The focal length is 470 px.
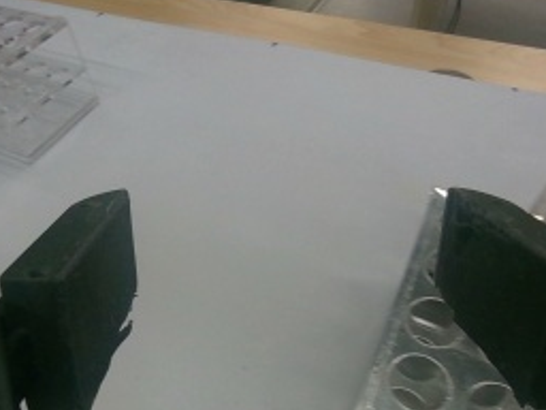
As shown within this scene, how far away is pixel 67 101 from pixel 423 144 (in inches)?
10.94

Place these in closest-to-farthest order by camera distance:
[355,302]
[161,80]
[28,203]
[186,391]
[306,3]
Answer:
[186,391]
[355,302]
[28,203]
[161,80]
[306,3]

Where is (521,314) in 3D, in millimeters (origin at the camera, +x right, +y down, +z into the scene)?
(42, 19, 80)

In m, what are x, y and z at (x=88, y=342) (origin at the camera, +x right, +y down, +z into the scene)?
(-0.031, 0.023, 0.076)

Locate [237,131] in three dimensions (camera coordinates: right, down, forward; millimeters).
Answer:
(-26, -54, 345)

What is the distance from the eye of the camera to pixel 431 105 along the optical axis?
35.5cm

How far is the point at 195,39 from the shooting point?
0.436 metres

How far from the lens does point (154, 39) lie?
44.1cm

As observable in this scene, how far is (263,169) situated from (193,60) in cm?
15.5

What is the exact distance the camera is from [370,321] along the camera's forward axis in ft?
0.785

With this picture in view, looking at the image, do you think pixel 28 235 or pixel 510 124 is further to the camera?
pixel 510 124

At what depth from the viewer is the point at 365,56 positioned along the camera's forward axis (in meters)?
0.440

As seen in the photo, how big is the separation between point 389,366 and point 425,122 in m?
0.235

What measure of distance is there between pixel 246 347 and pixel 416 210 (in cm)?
13.4

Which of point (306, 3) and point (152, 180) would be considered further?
point (306, 3)

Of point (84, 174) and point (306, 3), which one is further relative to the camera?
point (306, 3)

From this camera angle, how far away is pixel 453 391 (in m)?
0.142

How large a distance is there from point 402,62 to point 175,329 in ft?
1.049

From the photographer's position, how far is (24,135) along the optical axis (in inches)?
13.56

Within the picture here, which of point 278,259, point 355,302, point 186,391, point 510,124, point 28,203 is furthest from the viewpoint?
point 510,124

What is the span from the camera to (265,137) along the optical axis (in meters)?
0.340

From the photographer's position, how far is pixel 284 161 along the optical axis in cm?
32.2

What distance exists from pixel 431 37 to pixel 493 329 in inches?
16.88
